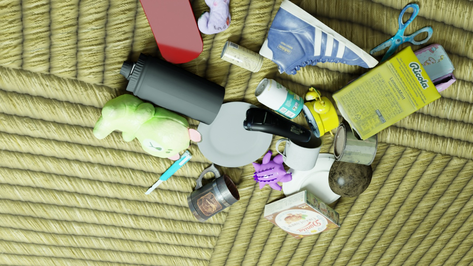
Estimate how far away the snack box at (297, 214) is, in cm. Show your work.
Endpoints: (265, 206), (339, 225)
Real size ≈ 20.6 cm
Size in the image = √((339 - 265)² + (225 - 206)²) = 76 px
Focal length ≈ 340 px
Distance from the camera = focal length · real size / size in the image = 340 · 20.6 / 76 = 92.2 cm
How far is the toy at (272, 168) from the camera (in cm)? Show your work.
Endpoints: (253, 176), (292, 176)
Real size ≈ 9.5 cm
Size in the image = 292 - 253 = 39 px
Distance from the camera = focal length · real size / size in the image = 340 · 9.5 / 39 = 82.8 cm
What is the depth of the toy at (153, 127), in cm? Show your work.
Endpoints: (101, 110), (200, 140)
Real size ≈ 21.5 cm
Size in the image = √((200 - 101)² + (140 - 110)²) = 103 px
Distance from the camera = focal length · real size / size in the image = 340 · 21.5 / 103 = 71.0 cm
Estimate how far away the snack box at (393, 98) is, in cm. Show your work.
Endpoints: (345, 119), (425, 70)
Real size ≈ 19.4 cm
Size in the image = √((425 - 345)² + (119 - 70)²) = 94 px
Distance from the camera = focal length · real size / size in the image = 340 · 19.4 / 94 = 70.2 cm
